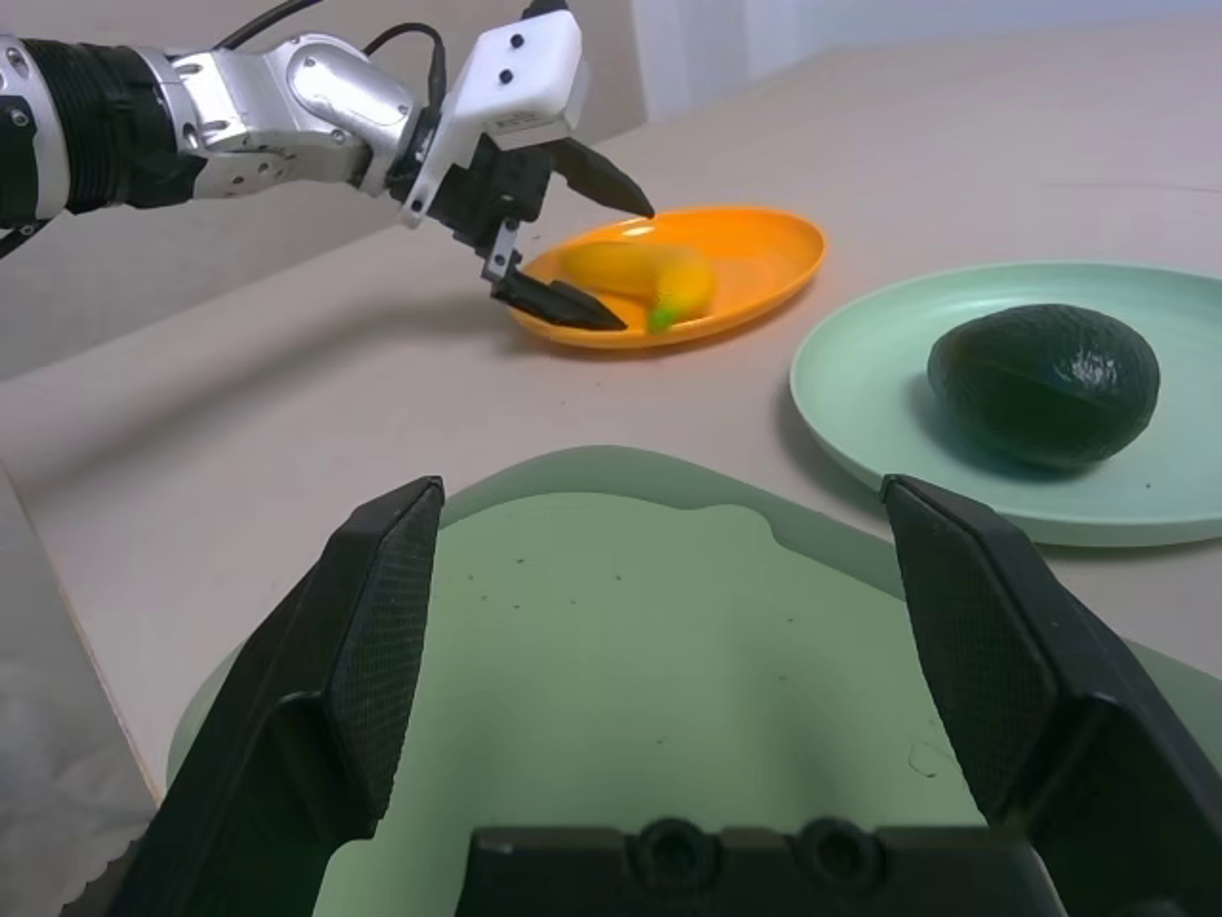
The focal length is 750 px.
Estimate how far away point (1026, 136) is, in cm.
55.3
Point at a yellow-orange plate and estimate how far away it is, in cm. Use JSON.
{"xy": [766, 253], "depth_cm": 47.8}
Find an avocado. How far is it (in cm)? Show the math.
Pixel: (1051, 386)
Edge pixels: (1026, 460), (1057, 305)
Apparent size = sqrt((1057 - 1026)^2 + (460 - 305)^2) = 158 px
Real size ≈ 5.3 cm
Distance = focal length * real size / apparent size = 750 * 5.3 / 158 = 25.2 cm
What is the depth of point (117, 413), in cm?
46.7
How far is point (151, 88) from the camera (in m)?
0.325
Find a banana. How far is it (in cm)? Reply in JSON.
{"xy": [673, 277], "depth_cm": 41.2}
